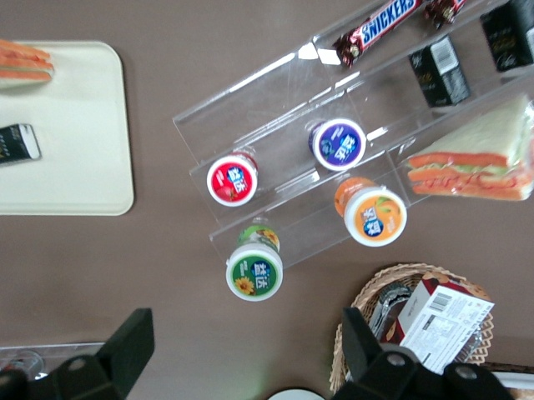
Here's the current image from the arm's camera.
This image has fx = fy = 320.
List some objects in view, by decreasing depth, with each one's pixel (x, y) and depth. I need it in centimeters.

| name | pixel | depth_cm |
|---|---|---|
| white plastic tray | [78, 120] | 50.5 |
| wicker basket | [409, 275] | 49.2 |
| small black box | [17, 142] | 48.6 |
| wrapped sandwich | [20, 65] | 44.9 |
| red and white box | [442, 312] | 43.5 |
| small black box | [508, 28] | 35.2 |
| small black box | [436, 67] | 35.2 |
| red-labelled round container | [232, 180] | 35.1 |
| blue-labelled round container | [338, 144] | 34.3 |
| green-labelled round container | [254, 269] | 30.8 |
| orange-labelled round container | [374, 215] | 29.4 |
| wrapped sandwich | [490, 156] | 26.9 |

